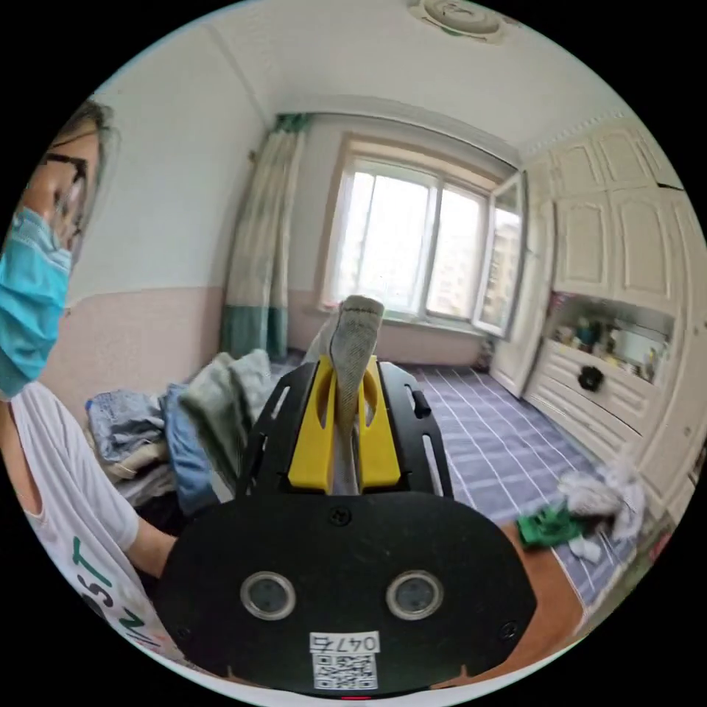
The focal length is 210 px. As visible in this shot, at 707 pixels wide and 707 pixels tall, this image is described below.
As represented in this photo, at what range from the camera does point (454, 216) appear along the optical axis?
2.346m

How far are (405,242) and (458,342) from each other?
4.909 feet

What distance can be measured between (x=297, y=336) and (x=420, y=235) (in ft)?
6.824

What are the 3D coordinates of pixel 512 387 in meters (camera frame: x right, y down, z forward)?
(1.749, 0.299, 1.919)

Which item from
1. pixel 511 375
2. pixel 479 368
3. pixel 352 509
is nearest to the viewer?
pixel 352 509

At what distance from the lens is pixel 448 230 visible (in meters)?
2.412

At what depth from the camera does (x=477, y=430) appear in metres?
1.413

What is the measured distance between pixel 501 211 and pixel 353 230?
2.162m

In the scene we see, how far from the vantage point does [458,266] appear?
8.502ft

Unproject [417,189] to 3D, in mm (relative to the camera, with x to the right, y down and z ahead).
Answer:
(857, -2339, 2215)

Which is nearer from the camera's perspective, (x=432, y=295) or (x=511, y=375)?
(x=511, y=375)

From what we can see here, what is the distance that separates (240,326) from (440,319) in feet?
8.115

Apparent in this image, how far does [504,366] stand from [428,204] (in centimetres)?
233.9

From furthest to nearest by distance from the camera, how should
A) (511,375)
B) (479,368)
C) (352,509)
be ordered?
(479,368), (511,375), (352,509)

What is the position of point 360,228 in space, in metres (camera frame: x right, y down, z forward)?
(0.073, -1.648, 2.312)

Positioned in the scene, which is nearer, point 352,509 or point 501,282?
point 352,509

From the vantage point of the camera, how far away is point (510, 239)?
6.426 feet

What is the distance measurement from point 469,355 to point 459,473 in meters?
2.009

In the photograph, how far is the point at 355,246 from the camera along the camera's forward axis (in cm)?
238.0

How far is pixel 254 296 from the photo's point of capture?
189.6cm

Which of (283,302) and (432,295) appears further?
(432,295)

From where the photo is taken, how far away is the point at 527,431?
1388mm

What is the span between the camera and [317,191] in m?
1.933
